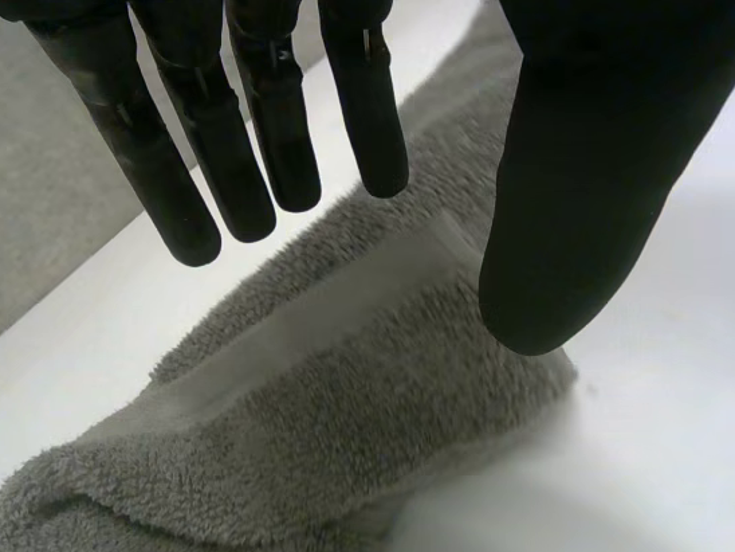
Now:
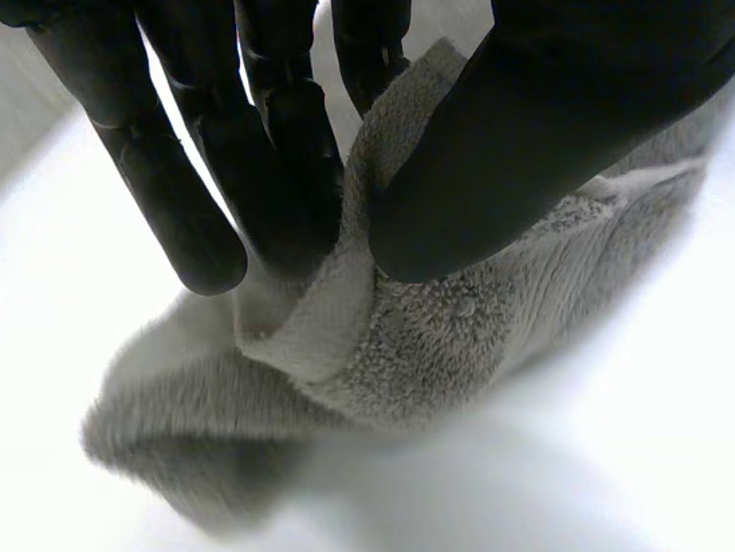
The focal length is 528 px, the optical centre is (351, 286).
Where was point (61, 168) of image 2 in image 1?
[131, 250]
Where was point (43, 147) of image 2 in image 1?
[121, 229]
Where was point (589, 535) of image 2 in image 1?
out of view
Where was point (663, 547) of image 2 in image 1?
out of view
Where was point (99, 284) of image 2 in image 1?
[140, 375]
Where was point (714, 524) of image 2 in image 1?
out of view
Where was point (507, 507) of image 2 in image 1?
out of view
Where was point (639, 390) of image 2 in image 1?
out of view
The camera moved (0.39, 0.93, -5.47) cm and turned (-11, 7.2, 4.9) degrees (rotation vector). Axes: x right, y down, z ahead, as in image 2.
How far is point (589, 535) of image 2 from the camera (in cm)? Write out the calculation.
Match in image 1: out of view, so can't triangulate
Estimated depth ≈ 17.0 cm
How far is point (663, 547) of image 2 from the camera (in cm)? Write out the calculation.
Match in image 1: out of view, so can't triangulate
Estimated depth ≈ 16.0 cm
